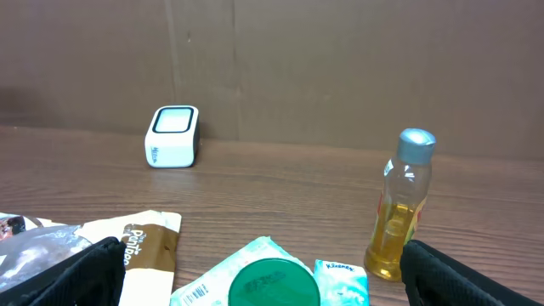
lateral/vertical alignment correction for the green-lidded jar @ (x=273, y=283) Answer: right by 0.2 cm, then down by 9.0 cm
how much to nudge the hand left or right for the packet @ (x=341, y=279) Answer: right by 7.0 cm
Measured only along the gripper's pointing direction, how far away from the fingertips is the green-lidded jar @ (x=273, y=283)? Answer: around 6.3 cm
How far forward, along the gripper's axis, is the packet @ (x=341, y=279) from the tips of the jaws? Answer: around 12.3 cm
tell me up or down in the wrist image to point at the packet @ (x=341, y=279) Answer: down
